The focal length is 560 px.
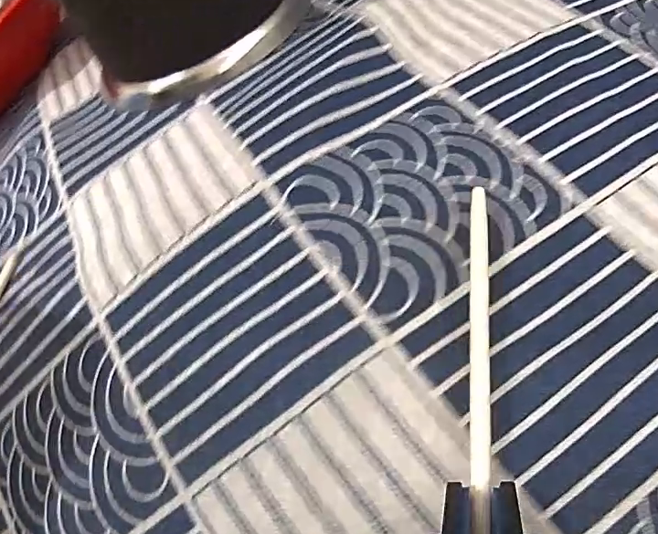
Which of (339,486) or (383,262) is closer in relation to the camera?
(339,486)

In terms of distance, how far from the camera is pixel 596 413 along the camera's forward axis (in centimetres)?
12.8

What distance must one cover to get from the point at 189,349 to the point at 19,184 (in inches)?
6.51

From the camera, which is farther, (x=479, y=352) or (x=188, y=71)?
(x=188, y=71)

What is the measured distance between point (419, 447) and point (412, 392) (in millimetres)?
15

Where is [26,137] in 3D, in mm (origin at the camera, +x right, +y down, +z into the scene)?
(-177, -79, 285)

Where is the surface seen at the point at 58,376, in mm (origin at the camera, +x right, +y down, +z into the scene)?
(-103, 35, 190)

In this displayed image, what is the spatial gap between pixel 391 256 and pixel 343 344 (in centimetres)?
3.1

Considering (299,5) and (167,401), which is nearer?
(167,401)

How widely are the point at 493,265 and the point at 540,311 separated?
0.020 meters

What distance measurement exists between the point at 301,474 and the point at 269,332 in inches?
1.75

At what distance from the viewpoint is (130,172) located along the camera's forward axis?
0.759 feet

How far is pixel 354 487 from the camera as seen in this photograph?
0.139 m

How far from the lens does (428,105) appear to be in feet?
0.655

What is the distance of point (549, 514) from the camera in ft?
0.392

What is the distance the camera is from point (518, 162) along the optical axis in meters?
0.175

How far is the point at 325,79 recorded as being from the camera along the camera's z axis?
22.3cm

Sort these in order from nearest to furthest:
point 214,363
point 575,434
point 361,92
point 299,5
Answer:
point 575,434
point 214,363
point 361,92
point 299,5

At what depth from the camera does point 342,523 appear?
13.5 cm

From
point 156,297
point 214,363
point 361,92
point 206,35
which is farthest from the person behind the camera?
point 206,35

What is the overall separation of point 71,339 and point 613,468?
187mm

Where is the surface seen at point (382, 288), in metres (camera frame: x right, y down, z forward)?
(0.016, 0.006, 0.166)

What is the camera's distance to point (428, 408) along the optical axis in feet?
0.470
